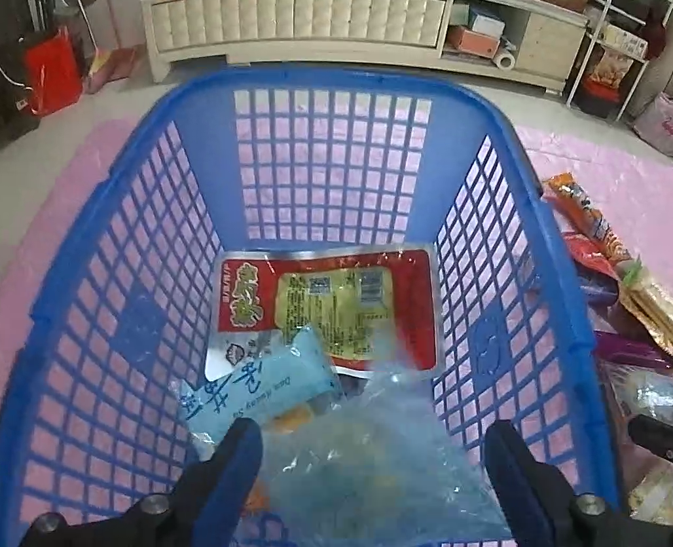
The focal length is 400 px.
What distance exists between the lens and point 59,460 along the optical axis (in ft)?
0.308

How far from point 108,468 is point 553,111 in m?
1.730

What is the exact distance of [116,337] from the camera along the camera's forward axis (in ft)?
0.467

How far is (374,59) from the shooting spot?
1.366m

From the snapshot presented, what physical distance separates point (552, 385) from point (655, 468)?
17.0cm

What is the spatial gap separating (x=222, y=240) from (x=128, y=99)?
1.435 meters

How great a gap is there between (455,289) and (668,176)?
1.541 feet

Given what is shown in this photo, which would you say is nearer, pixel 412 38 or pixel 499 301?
pixel 499 301

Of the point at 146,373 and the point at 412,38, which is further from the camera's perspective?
the point at 412,38

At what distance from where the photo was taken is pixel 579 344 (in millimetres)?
106

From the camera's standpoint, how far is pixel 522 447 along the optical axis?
86 millimetres

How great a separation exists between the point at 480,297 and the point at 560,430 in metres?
0.084

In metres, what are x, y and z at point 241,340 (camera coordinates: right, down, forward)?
(-0.058, 0.040, 0.238)

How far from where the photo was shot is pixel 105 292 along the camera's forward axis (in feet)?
0.439

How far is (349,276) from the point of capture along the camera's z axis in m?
0.248

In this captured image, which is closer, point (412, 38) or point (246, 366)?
point (246, 366)

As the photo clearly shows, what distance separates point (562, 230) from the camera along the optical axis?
318mm

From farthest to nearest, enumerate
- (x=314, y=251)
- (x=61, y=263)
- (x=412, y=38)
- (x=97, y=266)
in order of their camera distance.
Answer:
(x=412, y=38) → (x=314, y=251) → (x=97, y=266) → (x=61, y=263)

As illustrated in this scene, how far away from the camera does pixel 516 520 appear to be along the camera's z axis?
0.233 ft

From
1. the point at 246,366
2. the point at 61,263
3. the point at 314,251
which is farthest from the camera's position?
the point at 314,251

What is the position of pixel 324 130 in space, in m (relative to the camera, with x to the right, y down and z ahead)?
(-0.008, -0.082, 0.221)

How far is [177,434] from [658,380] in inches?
11.75

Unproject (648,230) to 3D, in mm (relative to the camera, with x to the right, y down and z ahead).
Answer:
(328, -56, 333)
